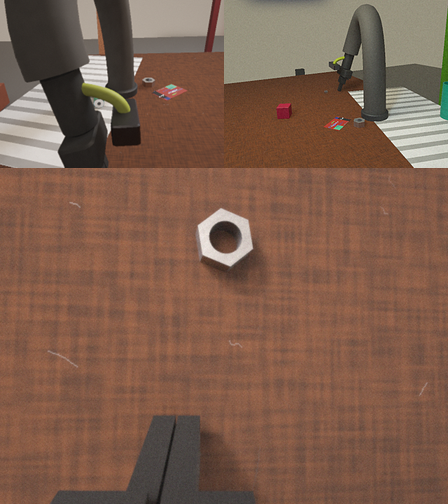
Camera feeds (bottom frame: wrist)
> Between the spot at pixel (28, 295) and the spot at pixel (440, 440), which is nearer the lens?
the spot at pixel (28, 295)
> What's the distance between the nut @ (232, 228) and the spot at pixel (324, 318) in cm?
approx. 4.3 cm
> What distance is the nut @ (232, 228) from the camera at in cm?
approx. 11.3 cm
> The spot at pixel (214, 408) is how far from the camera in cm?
approx. 11.4 cm
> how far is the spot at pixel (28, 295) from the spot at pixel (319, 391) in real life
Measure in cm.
approx. 9.9 cm
